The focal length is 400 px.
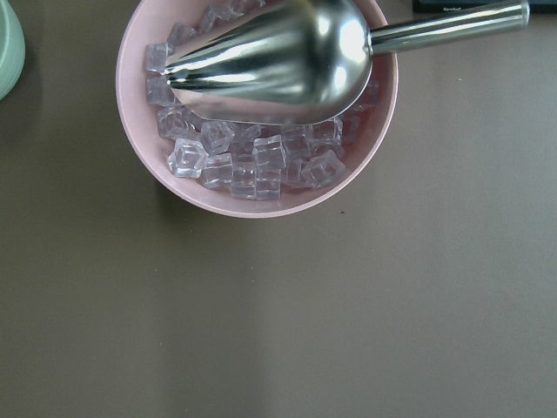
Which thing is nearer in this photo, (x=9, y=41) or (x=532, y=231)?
(x=9, y=41)

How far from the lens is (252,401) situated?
371 mm

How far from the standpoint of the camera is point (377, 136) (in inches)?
11.09

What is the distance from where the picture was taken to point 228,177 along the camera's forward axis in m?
0.33

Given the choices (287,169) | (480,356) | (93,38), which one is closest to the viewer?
(287,169)

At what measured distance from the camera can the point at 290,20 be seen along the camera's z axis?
263 mm

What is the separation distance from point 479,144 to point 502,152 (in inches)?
0.88

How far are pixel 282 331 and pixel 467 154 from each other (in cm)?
23.6

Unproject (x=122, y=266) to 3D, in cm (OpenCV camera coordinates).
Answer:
(-14.9, 5.5, 38.0)

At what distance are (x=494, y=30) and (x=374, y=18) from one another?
7.7 cm

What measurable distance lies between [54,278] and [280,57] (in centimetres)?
29.5

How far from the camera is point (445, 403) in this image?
14.30 inches

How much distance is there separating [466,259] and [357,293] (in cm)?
10.4

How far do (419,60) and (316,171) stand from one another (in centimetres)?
16.3

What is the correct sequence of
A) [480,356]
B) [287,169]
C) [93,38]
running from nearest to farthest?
[287,169]
[480,356]
[93,38]

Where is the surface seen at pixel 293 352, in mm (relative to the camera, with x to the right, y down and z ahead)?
(13, 133, 371)

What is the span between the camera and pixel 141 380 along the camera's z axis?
0.38 m

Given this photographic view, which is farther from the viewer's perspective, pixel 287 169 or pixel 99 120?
pixel 99 120

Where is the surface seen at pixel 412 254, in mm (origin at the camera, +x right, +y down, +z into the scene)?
(123, 43, 370)

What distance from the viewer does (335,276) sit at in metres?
0.37

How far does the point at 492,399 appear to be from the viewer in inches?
14.24

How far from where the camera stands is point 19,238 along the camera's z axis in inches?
15.15

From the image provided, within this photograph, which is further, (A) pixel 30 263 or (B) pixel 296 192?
(A) pixel 30 263
